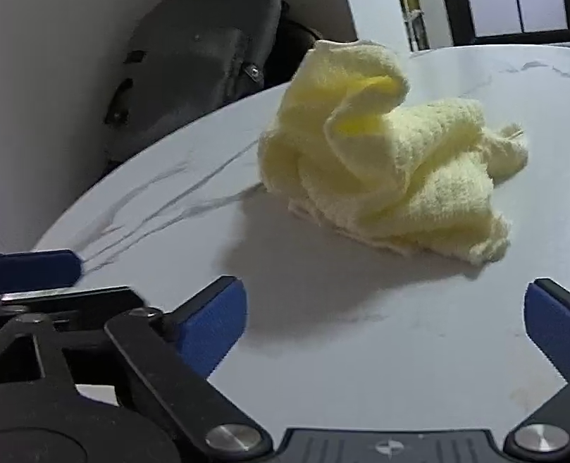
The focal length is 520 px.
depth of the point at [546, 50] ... 453 mm
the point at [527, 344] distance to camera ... 192 mm
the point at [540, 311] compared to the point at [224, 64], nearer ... the point at [540, 311]
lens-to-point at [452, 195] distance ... 252 mm
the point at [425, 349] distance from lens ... 212 mm
